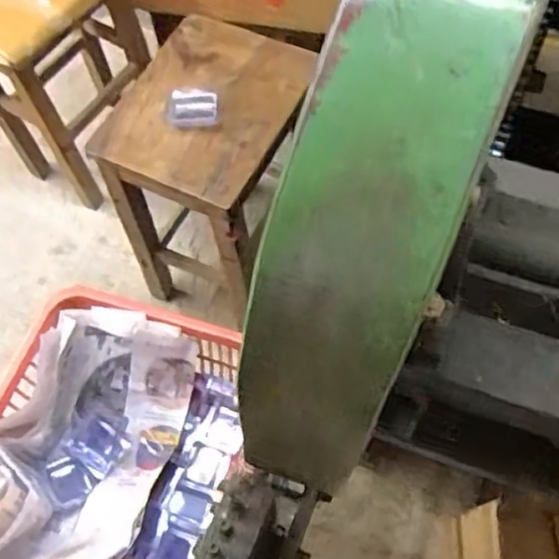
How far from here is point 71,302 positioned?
3.242 ft

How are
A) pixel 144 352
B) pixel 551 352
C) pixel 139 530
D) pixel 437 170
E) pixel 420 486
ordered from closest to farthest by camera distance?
pixel 437 170 < pixel 551 352 < pixel 139 530 < pixel 144 352 < pixel 420 486

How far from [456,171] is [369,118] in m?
0.036

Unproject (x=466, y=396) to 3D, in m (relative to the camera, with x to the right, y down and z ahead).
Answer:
(0.118, 0.074, 0.413)

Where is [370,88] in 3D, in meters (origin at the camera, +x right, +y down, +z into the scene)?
(0.032, -0.067, 0.243)

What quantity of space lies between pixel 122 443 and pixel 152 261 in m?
0.440

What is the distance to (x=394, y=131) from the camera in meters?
0.240

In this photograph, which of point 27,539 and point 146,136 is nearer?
point 27,539

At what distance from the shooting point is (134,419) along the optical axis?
980 millimetres

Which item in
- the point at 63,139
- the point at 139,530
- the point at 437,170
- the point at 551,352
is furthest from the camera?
the point at 63,139

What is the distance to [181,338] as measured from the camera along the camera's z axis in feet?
3.169

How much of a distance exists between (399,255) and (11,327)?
1.338 meters

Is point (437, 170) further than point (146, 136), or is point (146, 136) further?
point (146, 136)

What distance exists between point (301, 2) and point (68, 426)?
901mm

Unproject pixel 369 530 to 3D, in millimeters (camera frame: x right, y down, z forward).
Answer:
(163, 454, 1157)

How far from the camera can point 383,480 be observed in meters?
1.187

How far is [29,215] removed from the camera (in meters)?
1.604

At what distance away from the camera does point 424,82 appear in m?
0.240

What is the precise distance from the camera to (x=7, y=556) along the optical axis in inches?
35.94

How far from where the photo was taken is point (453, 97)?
238 mm

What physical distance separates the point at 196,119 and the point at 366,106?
825mm

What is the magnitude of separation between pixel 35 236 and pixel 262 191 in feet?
1.787
